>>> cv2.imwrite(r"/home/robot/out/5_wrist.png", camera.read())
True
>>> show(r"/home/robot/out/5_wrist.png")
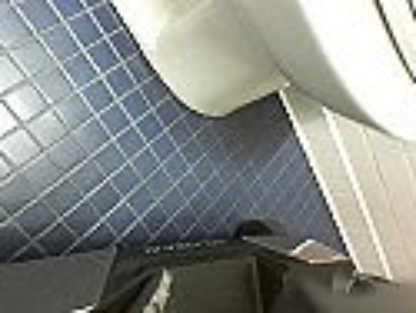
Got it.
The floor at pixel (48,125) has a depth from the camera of 49.4 centimeters.
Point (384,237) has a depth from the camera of 95.0 centimeters.
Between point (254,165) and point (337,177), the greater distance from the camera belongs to point (337,177).
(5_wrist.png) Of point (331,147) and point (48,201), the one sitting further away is point (331,147).
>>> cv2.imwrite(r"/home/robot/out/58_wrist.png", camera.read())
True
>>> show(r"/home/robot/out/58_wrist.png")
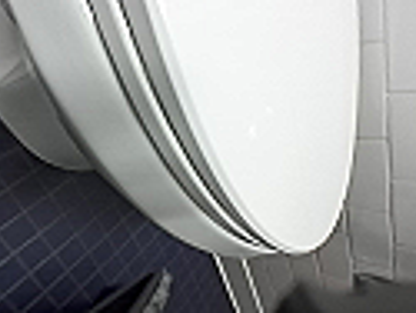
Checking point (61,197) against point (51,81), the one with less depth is point (51,81).
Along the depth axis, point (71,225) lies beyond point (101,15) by 42.7 centimeters.
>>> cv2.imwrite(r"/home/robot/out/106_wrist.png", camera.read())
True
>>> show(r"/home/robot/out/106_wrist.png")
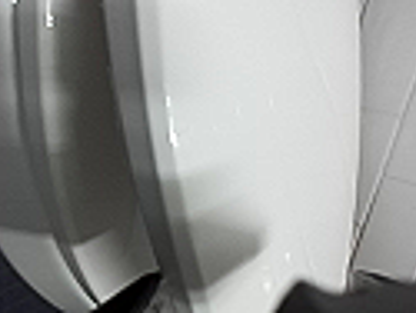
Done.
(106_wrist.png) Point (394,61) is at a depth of 39.8 centimeters.
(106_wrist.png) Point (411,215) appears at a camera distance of 41.4 centimeters.
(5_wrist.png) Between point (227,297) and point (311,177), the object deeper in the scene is point (311,177).
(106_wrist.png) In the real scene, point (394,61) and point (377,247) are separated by 26.2 centimeters, point to point.
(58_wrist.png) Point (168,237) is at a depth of 79.7 centimeters.
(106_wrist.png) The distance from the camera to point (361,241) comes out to 45.2 centimeters.
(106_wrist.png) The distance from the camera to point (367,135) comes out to 42.6 centimeters.
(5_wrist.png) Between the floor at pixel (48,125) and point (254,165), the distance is 49.0 centimeters.
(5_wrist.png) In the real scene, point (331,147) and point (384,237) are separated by 35.8 centimeters, point to point.
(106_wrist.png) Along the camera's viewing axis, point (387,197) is 42.4 centimeters out.
